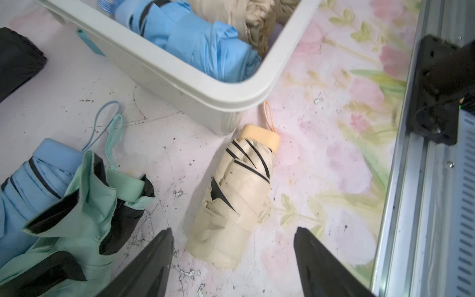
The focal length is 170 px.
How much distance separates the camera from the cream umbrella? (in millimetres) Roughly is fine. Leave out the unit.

183

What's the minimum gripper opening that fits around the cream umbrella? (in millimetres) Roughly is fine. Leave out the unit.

68

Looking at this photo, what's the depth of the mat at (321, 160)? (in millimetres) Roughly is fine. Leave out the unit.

246

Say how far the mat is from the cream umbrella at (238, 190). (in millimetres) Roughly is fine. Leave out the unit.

141

